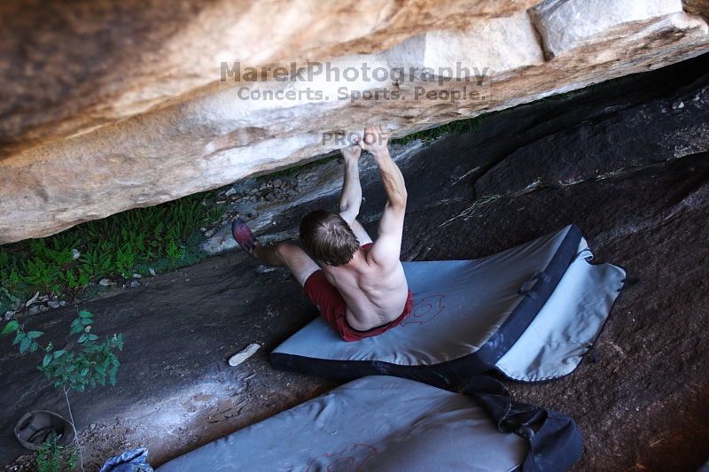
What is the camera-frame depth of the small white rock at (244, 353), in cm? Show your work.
Opposite edges: (228, 365), (260, 344)
Real size parallel to the image plane ≈ 25.8 cm
Size in pixels = √((260 - 228)² + (365 - 344)²) = 38 px
Focal length ≈ 600 px
Depth = focal length · real size / size in pixels = 600 · 25.8 / 38 = 407.4 cm
